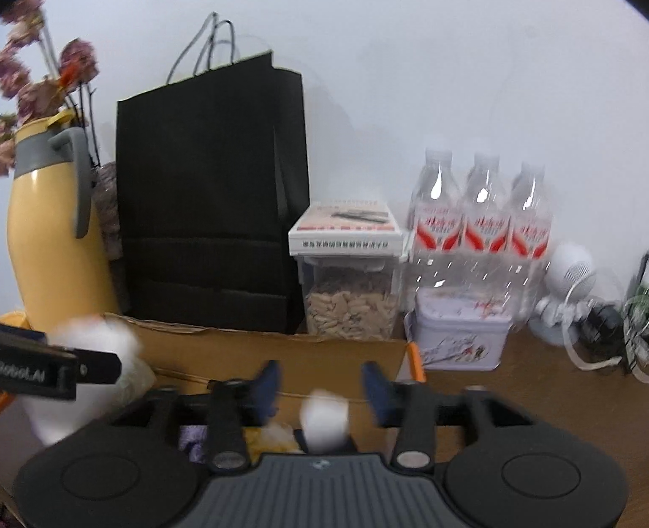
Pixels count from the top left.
[INFO] point x=297, y=201 distance to camera (centimetres): 35.8
[INFO] spatial distance point x=289, y=437 to point x=297, y=201 (centimetres): 26.6
[INFO] point x=289, y=437 vs point x=101, y=159 closest: point x=289, y=437
[INFO] point x=205, y=169 distance from viewpoint (centimetres): 32.2
[INFO] point x=188, y=298 camera distance (centimetres): 37.8
